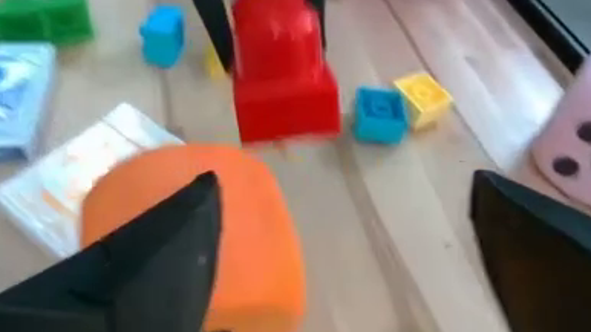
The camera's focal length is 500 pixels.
With 100 mm more along my pointing direction, would I still be short of the orange die at [256, 309]? Reply YES or NO.
NO
Is the small blue brick at [378, 106] on the left or right of the gripper as seen in the photo?
right
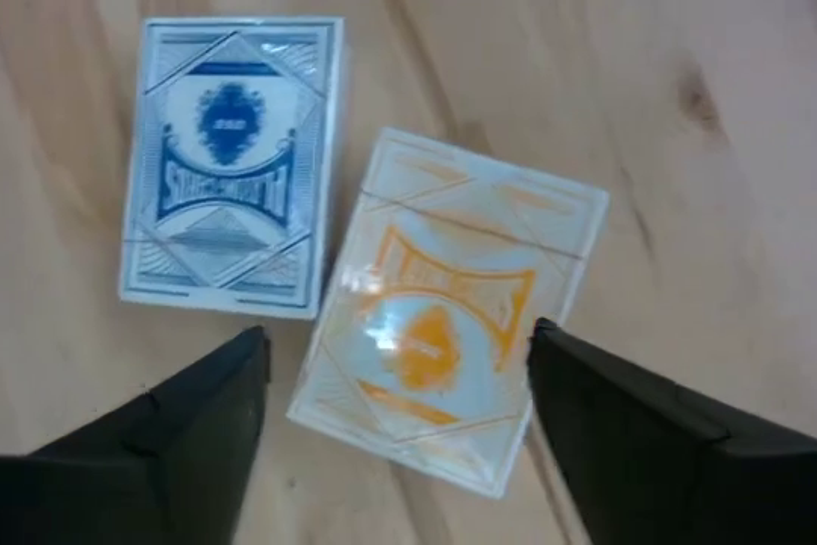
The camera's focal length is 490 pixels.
With 66 mm more along my pointing direction, would I still be short of the white-orange card pack at [469, 242]? Reply YES or NO.
NO
Is the white-blue card pack at [239, 76] on the left or right of the gripper as seen in the photo?
left
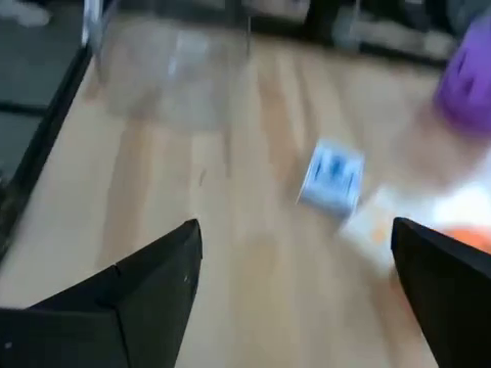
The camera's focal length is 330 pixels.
With 530 mm more along my pointing direction, would I still be short of the white-blue card pack? Reply YES or NO.
NO
Is the white-blue card pack on the left or right of the gripper as seen in the photo?
right
